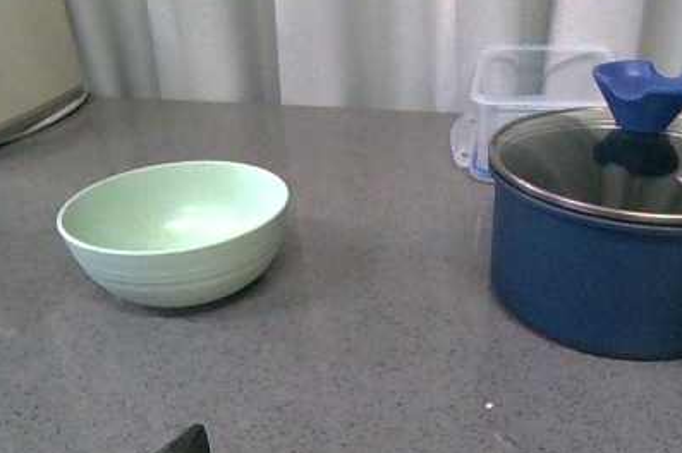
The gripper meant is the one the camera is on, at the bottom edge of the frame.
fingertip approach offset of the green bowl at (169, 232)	354 mm.
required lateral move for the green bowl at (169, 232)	Left.
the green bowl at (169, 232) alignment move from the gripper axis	Left 186 mm, then down 132 mm.
